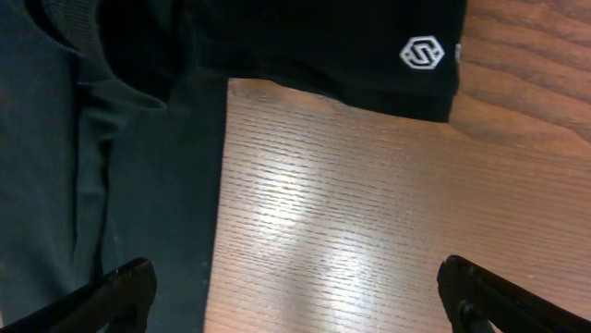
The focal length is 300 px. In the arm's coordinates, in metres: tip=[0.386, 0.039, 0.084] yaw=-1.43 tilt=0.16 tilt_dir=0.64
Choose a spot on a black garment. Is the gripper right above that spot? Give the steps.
Black garment: pixel (109, 213)
Going straight down, the gripper lands at: (308, 173)
Offset right in the picture ≈ -0.126 m
Offset up in the picture ≈ -0.027 m
Picture right, in the arm's axes = (cos(yaw), sin(yaw)) = (cos(-1.43), sin(-1.43)) = (0.140, -0.990)
Picture up, in the arm's axes = (-sin(yaw), cos(yaw)) = (0.990, 0.140)
Move = offset right × picture right + offset up × picture up = -0.126 × (0.140, -0.990) + (-0.027) × (0.990, 0.140) = (-0.044, 0.121) m
New position = tip + move = (0.386, 0.039) + (-0.044, 0.121) = (0.342, 0.160) m
Distance to move = √((-0.044)² + 0.121²) = 0.129 m
Lined up (within 0.02 m)? 0.129 ≥ 0.02, so no
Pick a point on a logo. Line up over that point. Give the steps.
Logo: pixel (421, 54)
Going straight down, the gripper lands at: (308, 173)
Offset right in the picture ≈ 0.055 m
Offset up in the picture ≈ 0.070 m
Picture right, in the arm's axes = (cos(yaw), sin(yaw)) = (cos(-1.43), sin(-1.43)) = (0.140, -0.990)
Picture up, in the arm's axes = (-sin(yaw), cos(yaw)) = (0.990, 0.140)
Move = offset right × picture right + offset up × picture up = 0.055 × (0.140, -0.990) + 0.070 × (0.990, 0.140) = (0.077, -0.045) m
New position = tip + move = (0.386, 0.039) + (0.077, -0.045) = (0.463, -0.006) m
Distance to move = √(0.077² + (-0.045)²) = 0.089 m
Lined up already (within 0.02 m)? 0.089 ≥ 0.02, so no
